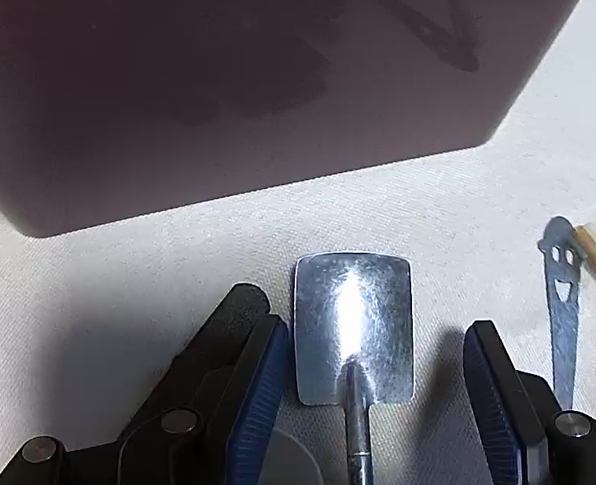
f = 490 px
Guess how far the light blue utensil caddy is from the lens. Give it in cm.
Not found

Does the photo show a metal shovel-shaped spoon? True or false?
True

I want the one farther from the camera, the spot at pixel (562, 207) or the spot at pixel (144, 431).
The spot at pixel (562, 207)

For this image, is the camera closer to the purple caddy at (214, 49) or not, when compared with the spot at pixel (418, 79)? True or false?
True

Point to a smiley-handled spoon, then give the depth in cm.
(561, 301), 13.5 cm

